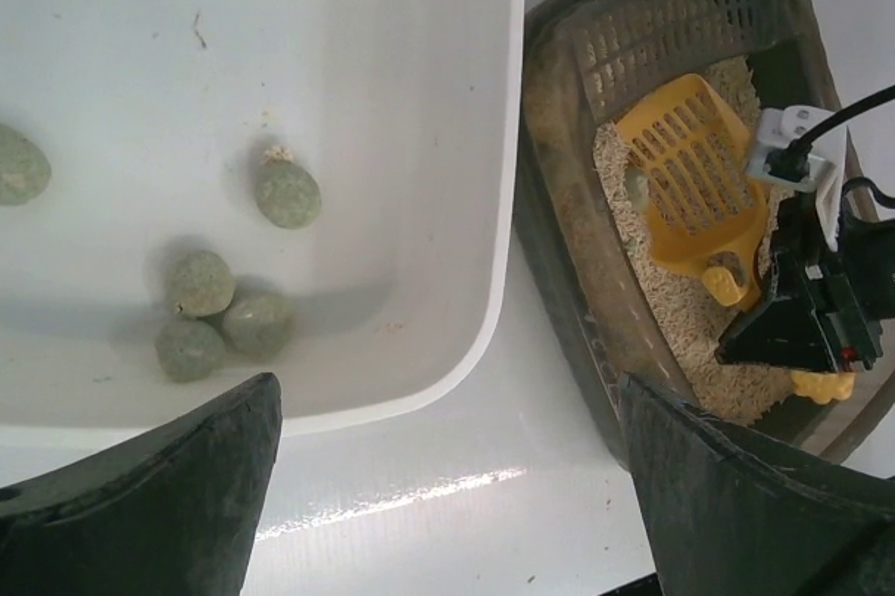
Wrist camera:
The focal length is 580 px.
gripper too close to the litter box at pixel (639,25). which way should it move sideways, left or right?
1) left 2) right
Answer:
1
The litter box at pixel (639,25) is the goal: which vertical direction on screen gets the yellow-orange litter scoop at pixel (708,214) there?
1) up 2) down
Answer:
1
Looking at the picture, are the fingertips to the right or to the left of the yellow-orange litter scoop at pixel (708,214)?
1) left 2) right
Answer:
1
